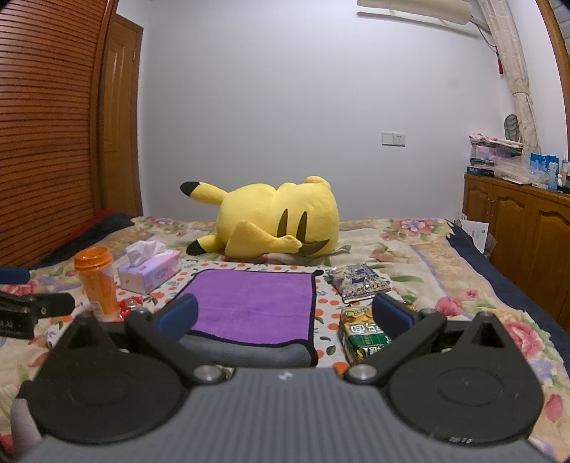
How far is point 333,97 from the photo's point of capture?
162.9 cm

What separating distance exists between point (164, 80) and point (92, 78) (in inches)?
44.13

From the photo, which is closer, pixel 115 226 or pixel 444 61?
pixel 115 226

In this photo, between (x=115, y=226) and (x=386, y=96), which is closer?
(x=115, y=226)

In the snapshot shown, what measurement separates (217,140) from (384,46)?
4.739 feet

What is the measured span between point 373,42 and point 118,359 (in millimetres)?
2112

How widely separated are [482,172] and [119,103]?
268.8 centimetres

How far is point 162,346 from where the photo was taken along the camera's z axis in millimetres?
64

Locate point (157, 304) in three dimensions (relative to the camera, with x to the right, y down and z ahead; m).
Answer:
(-0.272, 0.147, 0.493)

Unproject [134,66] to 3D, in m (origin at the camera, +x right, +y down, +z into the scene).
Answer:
(-1.273, -1.412, 1.599)

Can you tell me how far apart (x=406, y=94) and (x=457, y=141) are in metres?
0.515

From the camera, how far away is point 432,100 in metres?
1.512

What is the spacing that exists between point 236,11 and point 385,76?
4.131 ft

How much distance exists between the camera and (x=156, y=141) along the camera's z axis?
1.872m

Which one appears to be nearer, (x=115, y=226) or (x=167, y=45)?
(x=115, y=226)

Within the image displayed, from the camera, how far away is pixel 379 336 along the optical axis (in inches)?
13.67

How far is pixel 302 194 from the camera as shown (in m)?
0.785

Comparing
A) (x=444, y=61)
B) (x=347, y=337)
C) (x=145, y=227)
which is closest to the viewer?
(x=347, y=337)

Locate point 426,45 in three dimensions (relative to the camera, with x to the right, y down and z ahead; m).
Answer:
(1.051, -1.420, 1.387)

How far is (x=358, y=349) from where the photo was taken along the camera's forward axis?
0.330 m

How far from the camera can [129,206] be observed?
6.031 ft

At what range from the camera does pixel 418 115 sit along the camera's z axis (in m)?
1.566

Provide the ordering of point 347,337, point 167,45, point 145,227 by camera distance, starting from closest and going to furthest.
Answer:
point 347,337 → point 145,227 → point 167,45
